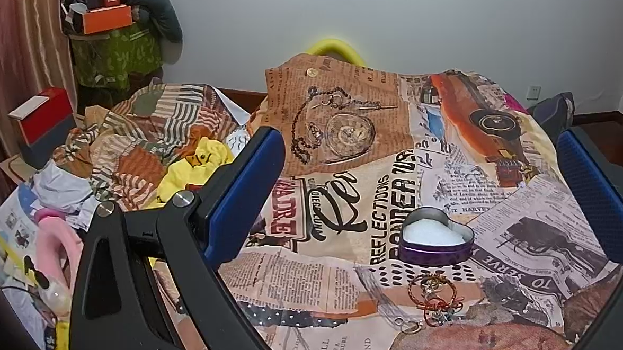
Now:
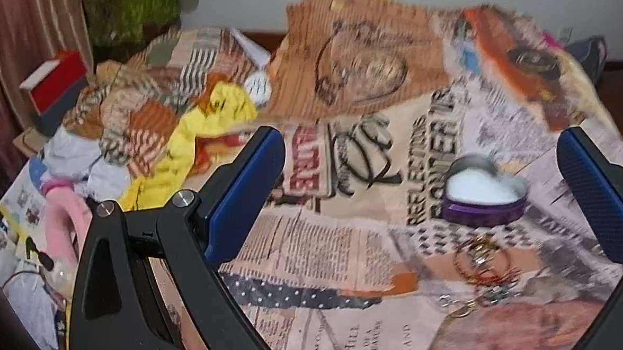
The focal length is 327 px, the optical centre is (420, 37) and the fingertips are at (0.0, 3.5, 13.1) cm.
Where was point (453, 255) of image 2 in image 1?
[407, 286]
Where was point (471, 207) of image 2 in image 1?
[425, 249]
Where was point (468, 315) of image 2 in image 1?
[419, 332]
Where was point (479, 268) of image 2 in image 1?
[429, 296]
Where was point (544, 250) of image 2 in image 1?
[487, 284]
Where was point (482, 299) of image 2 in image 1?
[430, 321]
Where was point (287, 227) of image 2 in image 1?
[269, 262]
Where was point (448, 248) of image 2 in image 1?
[404, 281]
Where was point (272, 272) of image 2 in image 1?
[256, 297]
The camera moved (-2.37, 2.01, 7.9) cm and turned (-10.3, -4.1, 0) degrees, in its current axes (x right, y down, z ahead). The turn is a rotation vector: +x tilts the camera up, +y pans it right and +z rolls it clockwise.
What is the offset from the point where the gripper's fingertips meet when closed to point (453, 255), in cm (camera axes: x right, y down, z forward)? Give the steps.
Match in image 1: (407, 286)
Lens distortion: too large to triangulate
Depth by eye ≈ 26.3 cm
Right of the camera ≈ 3.2 cm
Down from the camera ≈ 21.1 cm
From the fingertips = (right, down, depth) - fingertips = (3.2, 21.1, 26.3) - (0.0, 3.5, 13.1) = (3.2, 17.6, 13.2) cm
Between the fingers? no
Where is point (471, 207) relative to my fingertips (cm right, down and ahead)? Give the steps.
Match in image 1: (425, 249)
Lens distortion: too large to triangulate
Depth by eye ≈ 30.4 cm
Right of the camera ≈ 5.3 cm
Down from the camera ≈ 17.8 cm
From the fingertips = (right, down, depth) - fingertips = (5.3, 17.8, 30.4) - (0.0, 3.5, 13.1) = (5.3, 14.3, 17.3) cm
Between the fingers? no
